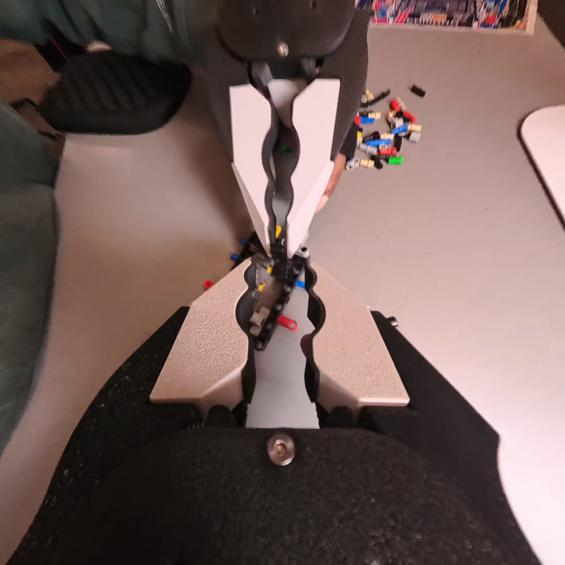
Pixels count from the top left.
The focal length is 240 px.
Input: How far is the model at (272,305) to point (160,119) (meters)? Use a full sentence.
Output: Going straight from the model at (272,305) to point (160,119) covers 0.26 m.
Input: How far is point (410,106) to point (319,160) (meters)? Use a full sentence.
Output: Going straight from point (410,106) to point (319,160) covers 0.19 m.
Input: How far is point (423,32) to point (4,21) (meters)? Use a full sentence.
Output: Going straight from point (423,32) to point (4,21) covers 0.44 m.
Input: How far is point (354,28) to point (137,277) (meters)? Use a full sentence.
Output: Going straight from point (354,28) to point (137,277) covers 0.24 m.
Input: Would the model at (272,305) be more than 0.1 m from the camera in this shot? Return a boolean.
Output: True
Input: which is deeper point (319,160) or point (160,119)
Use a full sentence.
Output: Of point (319,160) and point (160,119), the one farther from the camera is point (160,119).
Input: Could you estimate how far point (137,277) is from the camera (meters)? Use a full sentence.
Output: In camera coordinates, point (137,277) has a depth of 0.22 m.
